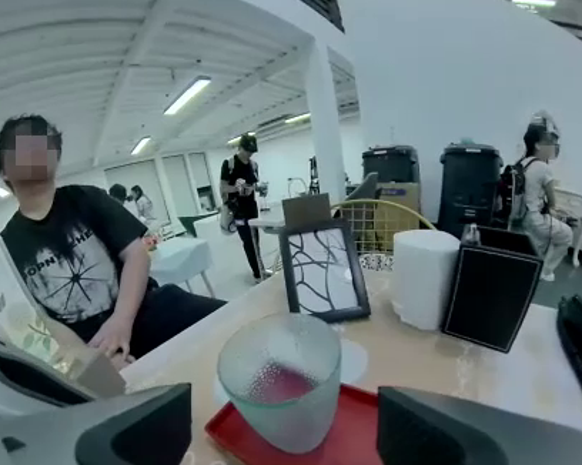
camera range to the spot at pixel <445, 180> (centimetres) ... 188.9
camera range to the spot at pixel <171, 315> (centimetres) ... 52.5
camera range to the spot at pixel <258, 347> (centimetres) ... 13.3
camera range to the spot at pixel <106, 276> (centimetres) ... 49.5
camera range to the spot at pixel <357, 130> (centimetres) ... 388.0
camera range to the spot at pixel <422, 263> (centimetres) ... 22.6
